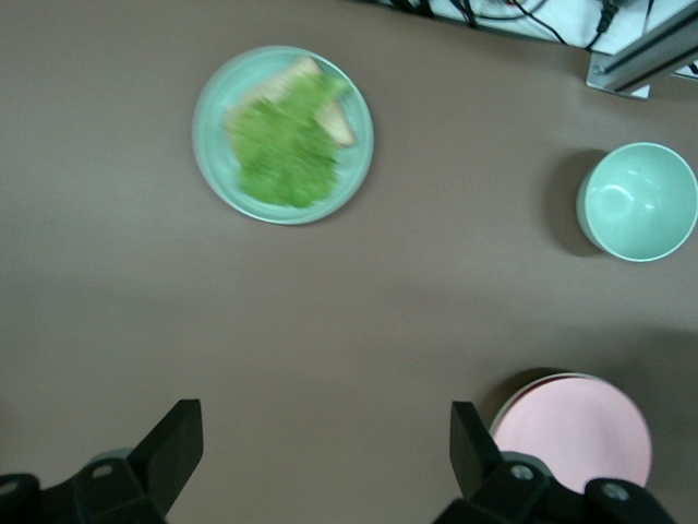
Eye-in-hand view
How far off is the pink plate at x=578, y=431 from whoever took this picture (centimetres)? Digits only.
52.2
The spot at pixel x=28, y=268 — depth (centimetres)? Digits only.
49.7
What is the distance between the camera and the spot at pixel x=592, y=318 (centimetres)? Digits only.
53.3
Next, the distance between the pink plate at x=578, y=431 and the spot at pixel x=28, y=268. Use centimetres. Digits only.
69.7
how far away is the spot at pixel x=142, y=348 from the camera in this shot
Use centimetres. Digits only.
50.7
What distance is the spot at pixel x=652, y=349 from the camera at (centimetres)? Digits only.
53.9
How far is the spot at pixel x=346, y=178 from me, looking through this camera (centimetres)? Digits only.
49.2
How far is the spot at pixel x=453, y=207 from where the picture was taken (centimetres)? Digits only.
51.8
